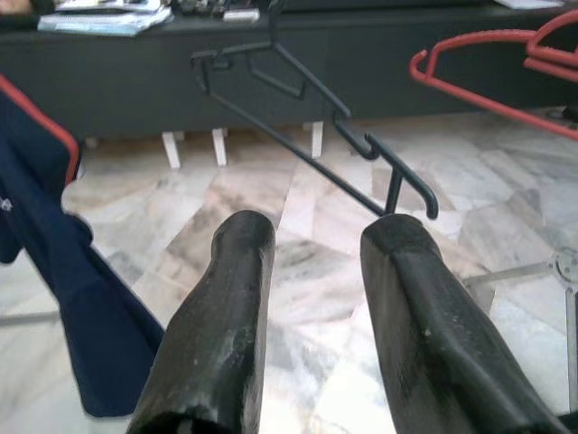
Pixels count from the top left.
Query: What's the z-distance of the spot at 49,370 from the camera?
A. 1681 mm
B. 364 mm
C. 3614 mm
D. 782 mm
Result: D
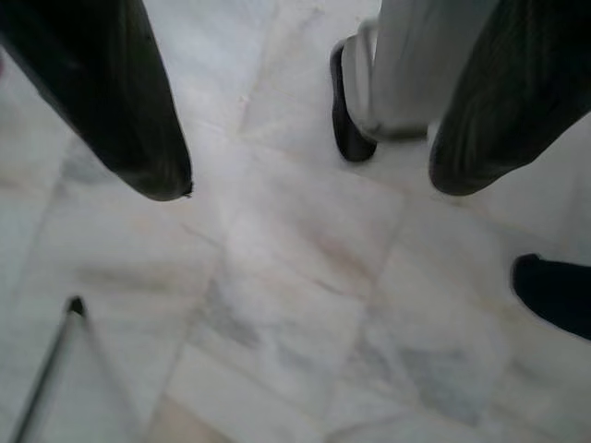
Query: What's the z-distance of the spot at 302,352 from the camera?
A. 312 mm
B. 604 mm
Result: B
